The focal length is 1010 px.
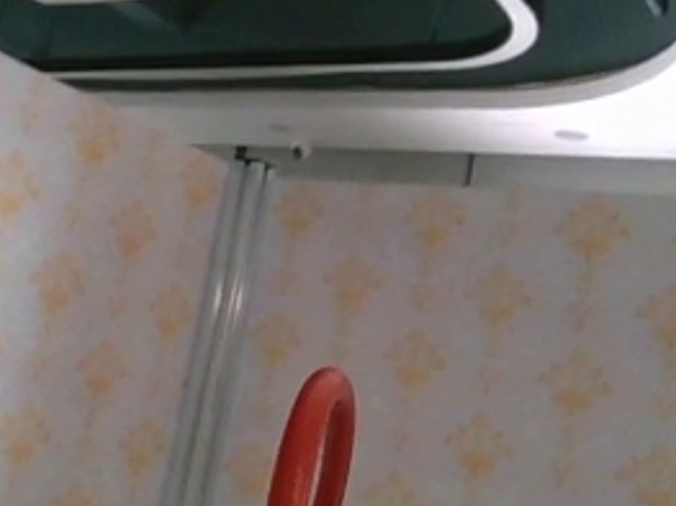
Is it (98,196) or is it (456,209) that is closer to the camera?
(98,196)

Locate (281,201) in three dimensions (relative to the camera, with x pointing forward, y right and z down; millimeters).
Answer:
(980, -56, -51)

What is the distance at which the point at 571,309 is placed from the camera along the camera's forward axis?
826 mm

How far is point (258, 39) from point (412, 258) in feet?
10.417

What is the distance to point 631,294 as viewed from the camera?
805mm

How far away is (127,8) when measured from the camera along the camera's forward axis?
3974 mm

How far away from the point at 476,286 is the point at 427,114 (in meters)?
3.323

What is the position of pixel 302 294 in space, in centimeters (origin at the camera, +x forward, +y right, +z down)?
(95.1, -3.5, 3.8)

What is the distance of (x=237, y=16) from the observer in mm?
4003

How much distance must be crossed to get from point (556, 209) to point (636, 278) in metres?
0.087

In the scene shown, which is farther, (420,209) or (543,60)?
(543,60)

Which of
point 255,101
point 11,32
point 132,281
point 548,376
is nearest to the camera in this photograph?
point 548,376

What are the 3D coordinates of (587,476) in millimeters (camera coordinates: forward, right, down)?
(799, 191, 171)

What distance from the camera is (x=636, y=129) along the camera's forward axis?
12.797 ft

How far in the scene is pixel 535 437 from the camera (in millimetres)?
823

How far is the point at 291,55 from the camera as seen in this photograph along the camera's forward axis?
384.3 cm

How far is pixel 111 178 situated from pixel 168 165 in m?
0.073

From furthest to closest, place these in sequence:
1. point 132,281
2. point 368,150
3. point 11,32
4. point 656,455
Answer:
point 368,150 → point 11,32 → point 132,281 → point 656,455

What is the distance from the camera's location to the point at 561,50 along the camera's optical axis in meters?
3.490

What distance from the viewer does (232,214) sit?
972 millimetres

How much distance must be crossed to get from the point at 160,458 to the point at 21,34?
3.829 metres

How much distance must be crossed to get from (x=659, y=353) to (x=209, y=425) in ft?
1.335

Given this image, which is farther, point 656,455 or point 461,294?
point 461,294
